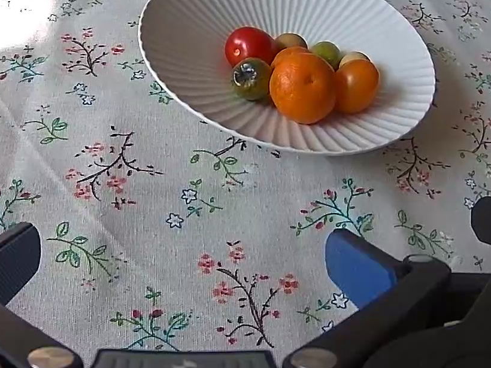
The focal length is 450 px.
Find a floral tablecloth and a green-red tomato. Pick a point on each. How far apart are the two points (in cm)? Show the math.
Floral tablecloth: at (18, 137), depth: about 27.8 cm
Green-red tomato: at (251, 78), depth: about 26.8 cm
Offset across the image: about 15.3 cm
Depth offset = 27.8 - 26.8 = 1.0 cm
Distance = sqrt(offset across the image^2 + depth offset^2) = sqrt(15.3^2 + 1.0^2) = 15.3 cm
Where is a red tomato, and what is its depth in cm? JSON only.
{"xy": [248, 45], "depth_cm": 29.7}
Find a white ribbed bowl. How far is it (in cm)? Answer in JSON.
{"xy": [197, 5], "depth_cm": 33.5}
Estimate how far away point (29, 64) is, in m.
0.321
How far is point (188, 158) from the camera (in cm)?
27.2
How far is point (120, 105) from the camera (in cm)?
29.6
